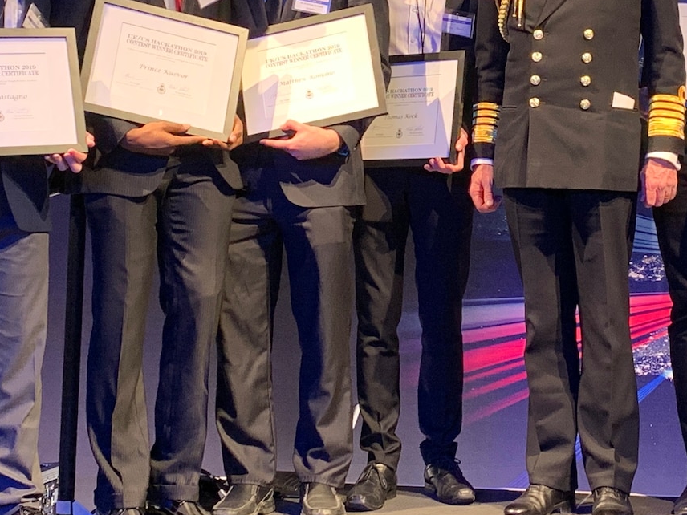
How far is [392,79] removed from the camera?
183 inches

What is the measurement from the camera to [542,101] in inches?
161

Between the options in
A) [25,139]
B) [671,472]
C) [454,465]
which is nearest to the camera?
[25,139]

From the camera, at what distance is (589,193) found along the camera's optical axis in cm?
411

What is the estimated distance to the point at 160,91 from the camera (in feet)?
13.3

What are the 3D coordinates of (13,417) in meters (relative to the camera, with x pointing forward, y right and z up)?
(3.93, -0.84, -0.40)

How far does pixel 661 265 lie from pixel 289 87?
220 centimetres

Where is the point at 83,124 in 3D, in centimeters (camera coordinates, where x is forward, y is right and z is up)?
(395, -68, 35)

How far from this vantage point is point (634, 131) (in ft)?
13.5

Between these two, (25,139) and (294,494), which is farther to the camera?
(294,494)

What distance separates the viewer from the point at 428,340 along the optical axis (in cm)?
480

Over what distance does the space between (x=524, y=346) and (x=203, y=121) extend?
170 cm

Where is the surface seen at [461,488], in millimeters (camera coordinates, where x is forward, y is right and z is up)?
(4583, 364, -700)

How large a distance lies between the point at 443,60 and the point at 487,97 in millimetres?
257

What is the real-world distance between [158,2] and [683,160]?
5.30ft

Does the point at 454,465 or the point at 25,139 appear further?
the point at 454,465

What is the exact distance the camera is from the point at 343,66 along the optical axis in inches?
166

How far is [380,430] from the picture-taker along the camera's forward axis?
4.69 meters

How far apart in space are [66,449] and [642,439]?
236 cm

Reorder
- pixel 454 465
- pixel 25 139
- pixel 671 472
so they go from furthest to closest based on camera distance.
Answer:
pixel 671 472, pixel 454 465, pixel 25 139

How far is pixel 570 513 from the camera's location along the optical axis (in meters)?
4.32

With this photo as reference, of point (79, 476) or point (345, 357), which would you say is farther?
point (79, 476)

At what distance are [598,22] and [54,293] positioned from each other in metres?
3.10
